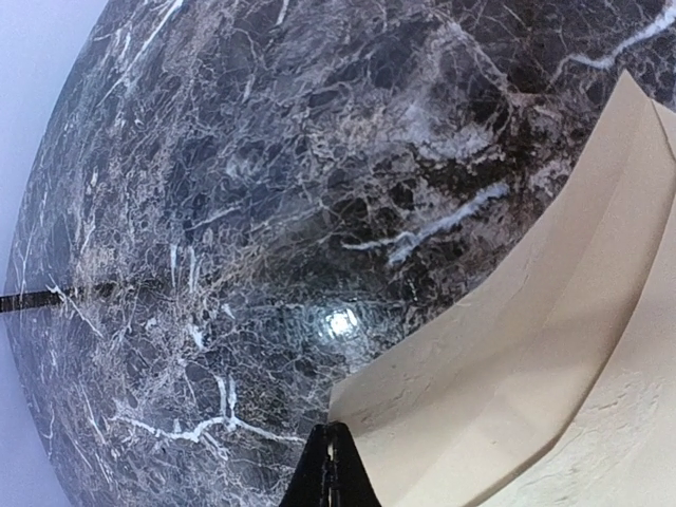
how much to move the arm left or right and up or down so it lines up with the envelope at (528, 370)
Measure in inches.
right: 2.3, up: 0.6
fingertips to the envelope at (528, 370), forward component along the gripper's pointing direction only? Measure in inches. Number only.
0.3
